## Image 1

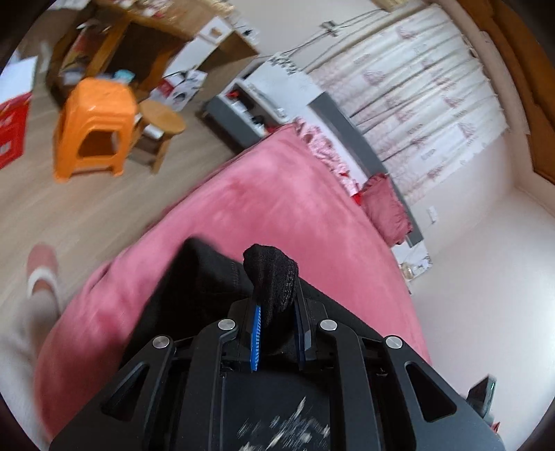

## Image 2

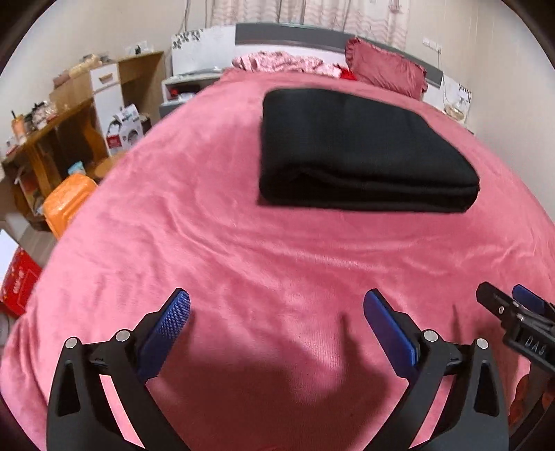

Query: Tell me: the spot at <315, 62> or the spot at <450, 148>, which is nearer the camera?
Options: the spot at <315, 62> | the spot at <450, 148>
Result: the spot at <450, 148>
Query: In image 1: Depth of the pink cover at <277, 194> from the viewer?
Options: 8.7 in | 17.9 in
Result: 17.9 in
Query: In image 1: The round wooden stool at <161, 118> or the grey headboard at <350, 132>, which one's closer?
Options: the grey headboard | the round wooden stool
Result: the round wooden stool
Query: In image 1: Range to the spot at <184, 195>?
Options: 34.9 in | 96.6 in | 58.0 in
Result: 34.9 in
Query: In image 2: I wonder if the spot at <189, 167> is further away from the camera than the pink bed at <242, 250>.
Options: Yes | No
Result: Yes
